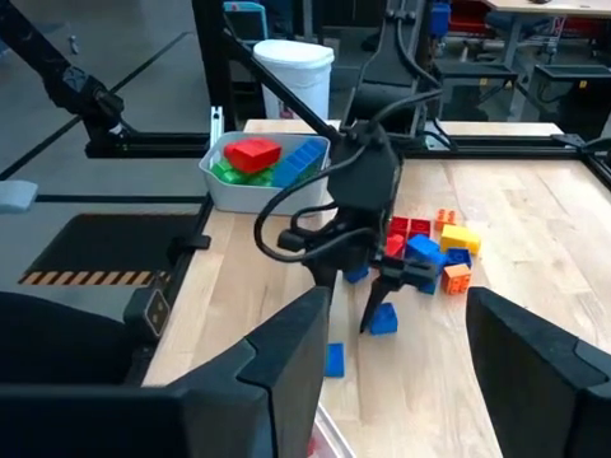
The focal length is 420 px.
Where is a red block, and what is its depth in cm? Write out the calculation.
Location: (252, 153)
Edges: (224, 155), (279, 155)
Span in the image = 279 - 224 = 55 px
True span ≈ 8.7 cm
Depth = focal length × true span / span in the image = 420 × 8.7 / 55 = 66.4 cm
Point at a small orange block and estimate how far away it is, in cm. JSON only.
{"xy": [456, 272], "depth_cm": 54.3}
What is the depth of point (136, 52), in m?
3.827
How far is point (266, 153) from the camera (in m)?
0.668
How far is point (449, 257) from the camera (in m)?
0.579
